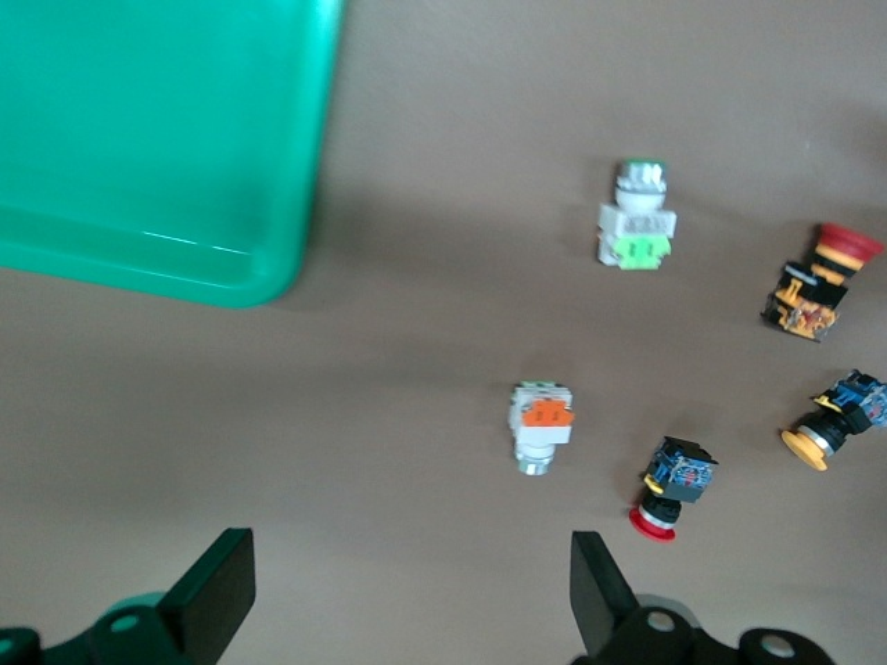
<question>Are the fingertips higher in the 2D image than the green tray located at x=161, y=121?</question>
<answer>No.</answer>
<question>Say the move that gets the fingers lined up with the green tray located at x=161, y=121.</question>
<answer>14.2 cm left and 16.7 cm up, then it's aligned.</answer>
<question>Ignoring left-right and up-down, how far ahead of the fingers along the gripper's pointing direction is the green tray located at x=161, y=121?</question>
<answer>Around 13.4 cm to go.</answer>
